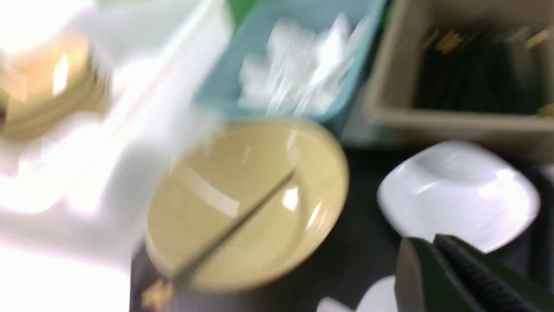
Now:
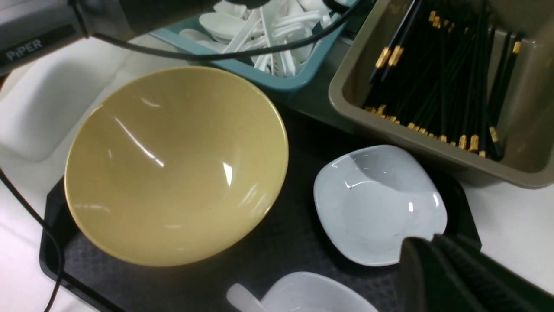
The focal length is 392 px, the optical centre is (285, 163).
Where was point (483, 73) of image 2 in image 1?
[516, 67]
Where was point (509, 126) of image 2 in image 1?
out of view
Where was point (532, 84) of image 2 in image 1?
out of view
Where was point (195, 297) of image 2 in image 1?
out of view
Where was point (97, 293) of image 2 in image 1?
out of view
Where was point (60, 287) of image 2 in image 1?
out of view
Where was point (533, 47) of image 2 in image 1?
out of view
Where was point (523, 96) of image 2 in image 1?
out of view
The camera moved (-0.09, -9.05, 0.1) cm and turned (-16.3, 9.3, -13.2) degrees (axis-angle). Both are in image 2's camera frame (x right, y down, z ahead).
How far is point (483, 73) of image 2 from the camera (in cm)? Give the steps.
Match in image 1: (516, 67)
Lens distortion: small
With the camera's turn undone = (516, 67) rotated by (16.3, -9.3, 13.2) degrees = (482, 3)
Disparity in y = 3 - 73 = -70 px
Pixels from centre = 3 - 163 = -160 px
Depth = (focal length * move down - pixels from centre * move ahead) / disparity = (392 * (-9.05) - (-160) * 0.1) / (-70) = (-3547.6 - (-16)) / (-70) = -3531.6 / (-70) = 50.5 cm
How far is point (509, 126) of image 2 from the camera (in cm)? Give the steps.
Match in image 1: out of view, so can't triangulate
Estimated depth ≈ 48.4 cm
